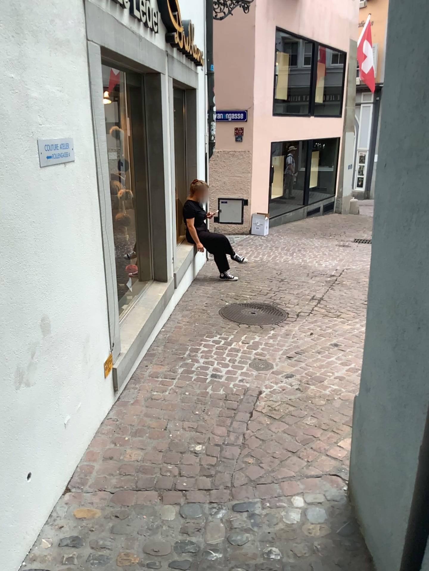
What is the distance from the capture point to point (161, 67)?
13.4 feet

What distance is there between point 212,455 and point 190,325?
206 cm

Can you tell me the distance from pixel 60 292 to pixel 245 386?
1.69 m

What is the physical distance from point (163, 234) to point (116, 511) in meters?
2.87

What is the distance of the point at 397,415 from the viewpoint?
167cm

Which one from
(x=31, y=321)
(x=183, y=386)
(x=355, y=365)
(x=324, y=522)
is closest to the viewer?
(x=31, y=321)

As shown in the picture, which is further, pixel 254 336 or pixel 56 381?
pixel 254 336

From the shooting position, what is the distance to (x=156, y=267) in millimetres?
4680

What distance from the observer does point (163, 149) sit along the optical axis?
438 centimetres

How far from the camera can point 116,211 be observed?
417cm

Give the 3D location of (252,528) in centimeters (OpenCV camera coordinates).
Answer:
(17, 111, 210)

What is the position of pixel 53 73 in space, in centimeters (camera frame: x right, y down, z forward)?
(-70, -90, 208)

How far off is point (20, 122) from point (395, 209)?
139 cm

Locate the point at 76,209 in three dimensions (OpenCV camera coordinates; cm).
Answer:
(-70, -35, 242)

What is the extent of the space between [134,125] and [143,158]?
30 centimetres

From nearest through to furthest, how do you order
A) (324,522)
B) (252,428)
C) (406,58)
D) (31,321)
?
1. (406,58)
2. (31,321)
3. (324,522)
4. (252,428)

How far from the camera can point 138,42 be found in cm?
339

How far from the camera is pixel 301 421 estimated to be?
2.92 m

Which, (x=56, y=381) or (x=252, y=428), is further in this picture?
(x=252, y=428)

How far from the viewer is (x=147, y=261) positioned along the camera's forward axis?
4629 millimetres

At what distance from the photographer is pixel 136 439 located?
274cm

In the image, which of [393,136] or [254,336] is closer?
[393,136]

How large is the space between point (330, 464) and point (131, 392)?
4.68 feet
